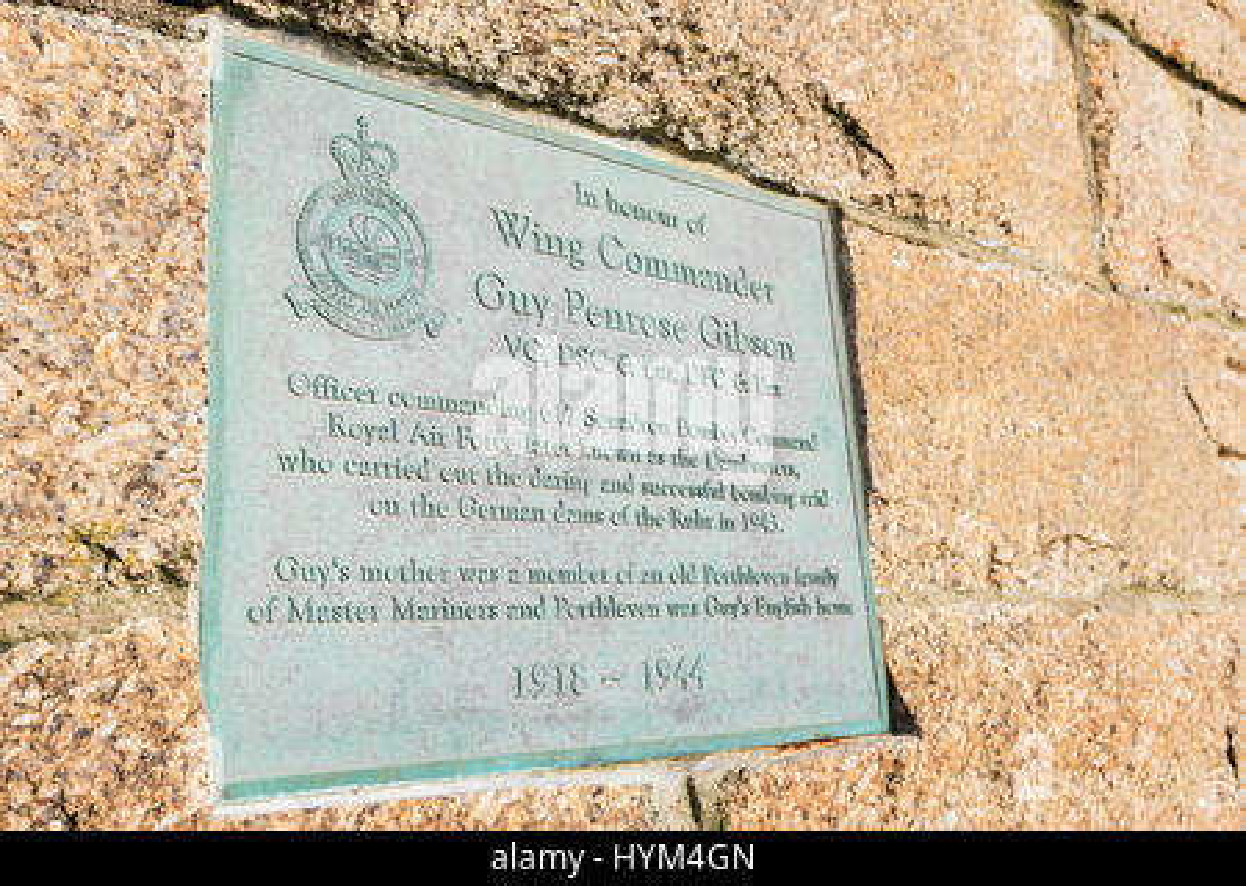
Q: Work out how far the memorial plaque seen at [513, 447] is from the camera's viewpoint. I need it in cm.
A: about 98.7 cm
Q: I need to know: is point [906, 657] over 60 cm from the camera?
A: yes
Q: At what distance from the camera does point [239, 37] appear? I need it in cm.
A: about 94.2 cm
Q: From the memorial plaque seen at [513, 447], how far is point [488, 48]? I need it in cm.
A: about 21.7 cm
